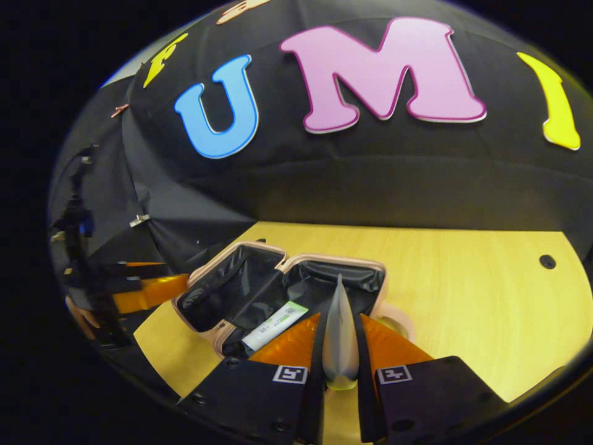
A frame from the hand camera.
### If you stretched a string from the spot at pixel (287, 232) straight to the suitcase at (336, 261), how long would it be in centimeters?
I get 32.1 cm.

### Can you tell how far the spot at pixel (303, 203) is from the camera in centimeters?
Approximately 57.5 cm.

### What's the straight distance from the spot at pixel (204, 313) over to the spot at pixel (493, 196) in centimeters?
About 72.1 cm apart.

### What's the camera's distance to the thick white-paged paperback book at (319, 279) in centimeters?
No thick white-paged paperback book in view, so I can't say.

